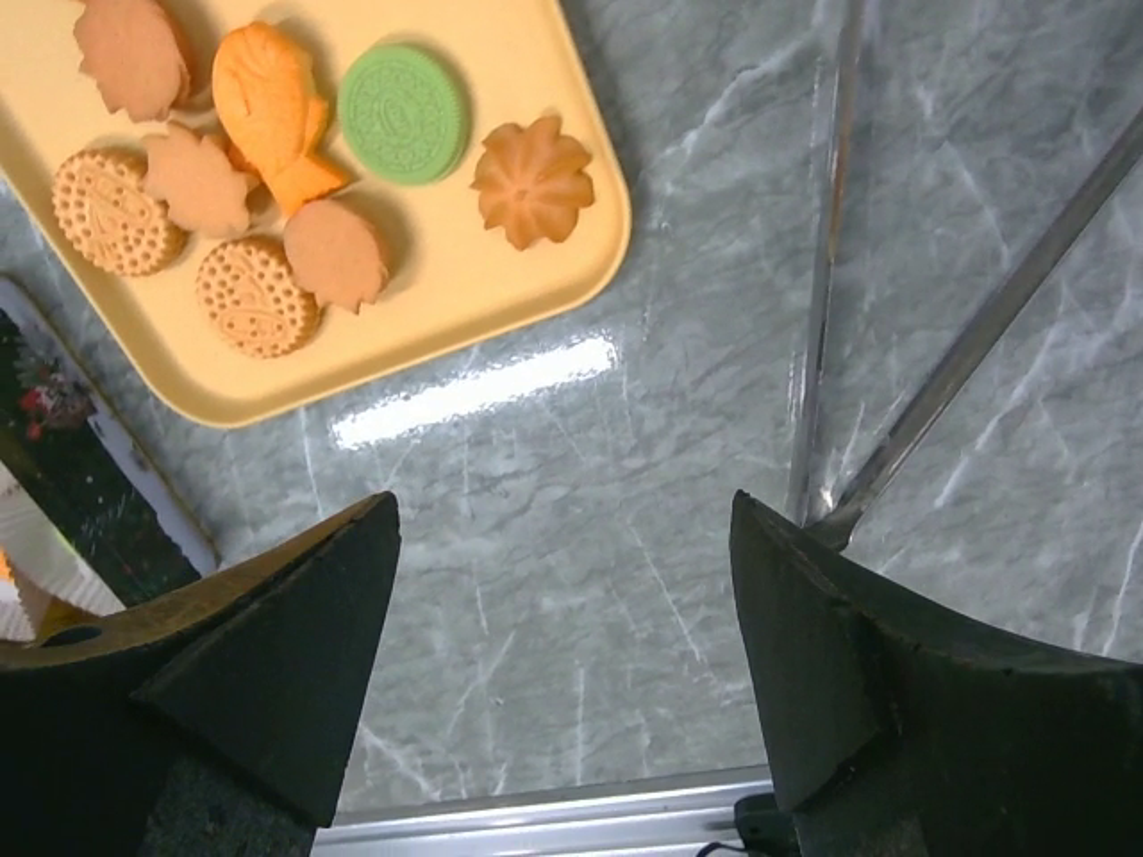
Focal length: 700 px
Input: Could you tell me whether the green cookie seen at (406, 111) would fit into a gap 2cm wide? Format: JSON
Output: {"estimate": false}
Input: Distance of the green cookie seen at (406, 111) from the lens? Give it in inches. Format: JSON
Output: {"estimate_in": 9.2}
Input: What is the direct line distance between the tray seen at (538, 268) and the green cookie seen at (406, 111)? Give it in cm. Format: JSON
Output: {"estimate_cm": 6.9}
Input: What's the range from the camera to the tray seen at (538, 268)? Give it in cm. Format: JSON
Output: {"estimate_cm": 26.0}
